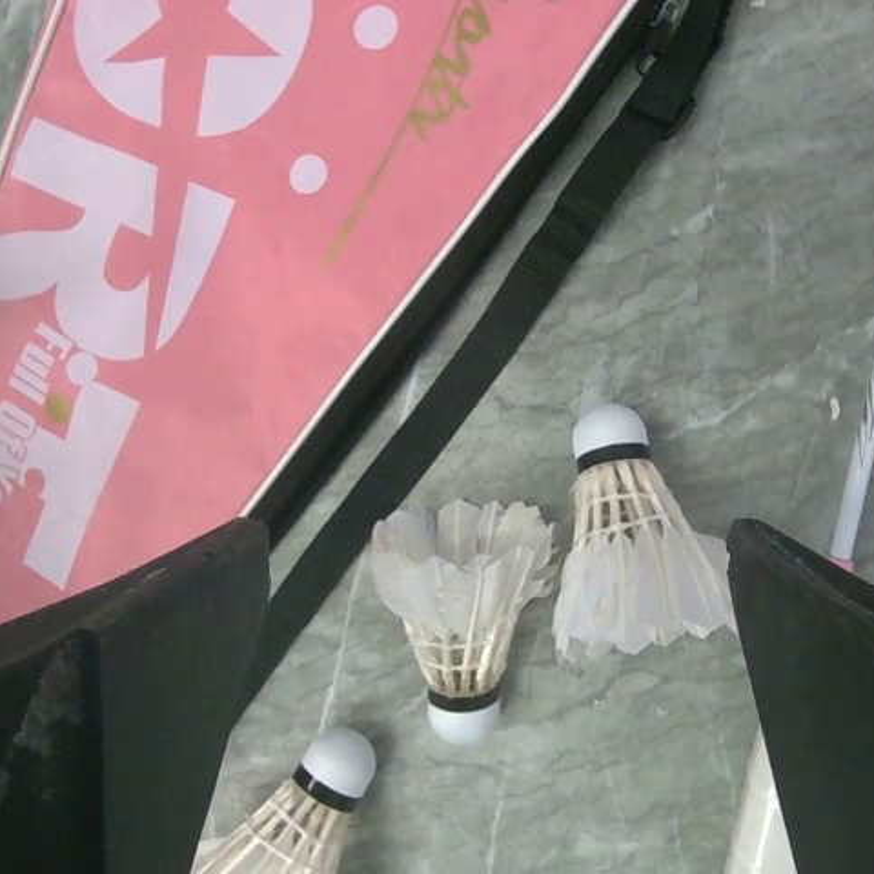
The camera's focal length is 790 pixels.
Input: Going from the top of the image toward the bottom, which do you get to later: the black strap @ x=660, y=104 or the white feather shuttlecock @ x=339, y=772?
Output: the white feather shuttlecock
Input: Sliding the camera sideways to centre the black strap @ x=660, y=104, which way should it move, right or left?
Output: right
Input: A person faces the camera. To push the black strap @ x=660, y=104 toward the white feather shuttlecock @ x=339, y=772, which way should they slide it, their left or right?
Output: right
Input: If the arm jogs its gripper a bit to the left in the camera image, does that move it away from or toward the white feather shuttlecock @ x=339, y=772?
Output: toward
